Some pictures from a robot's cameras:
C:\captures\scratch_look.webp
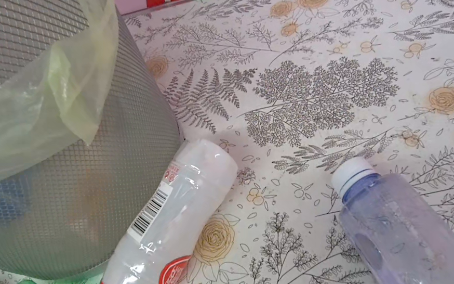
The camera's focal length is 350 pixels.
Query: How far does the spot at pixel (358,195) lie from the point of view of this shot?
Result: That's 23.8 centimetres.
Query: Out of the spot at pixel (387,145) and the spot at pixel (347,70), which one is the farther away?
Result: The spot at pixel (347,70) lies farther out.
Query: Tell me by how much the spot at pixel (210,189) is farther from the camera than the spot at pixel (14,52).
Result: Depth difference is 11.2 centimetres.
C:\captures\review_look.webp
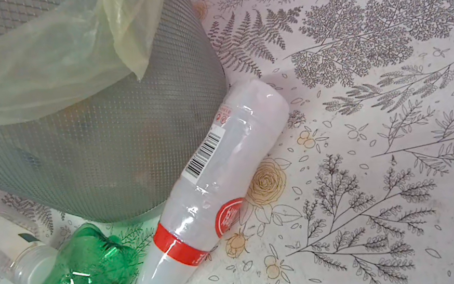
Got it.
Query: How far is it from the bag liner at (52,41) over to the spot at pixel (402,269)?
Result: I'd say 24.8 centimetres.
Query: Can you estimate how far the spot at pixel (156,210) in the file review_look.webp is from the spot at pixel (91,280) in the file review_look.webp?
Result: It's about 7.6 centimetres.
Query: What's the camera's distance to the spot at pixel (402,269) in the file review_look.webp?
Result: Looks like 23.5 centimetres.
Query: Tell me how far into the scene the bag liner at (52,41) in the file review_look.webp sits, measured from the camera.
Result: 16.5 centimetres from the camera.
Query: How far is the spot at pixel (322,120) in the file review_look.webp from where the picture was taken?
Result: Approximately 31.2 centimetres.
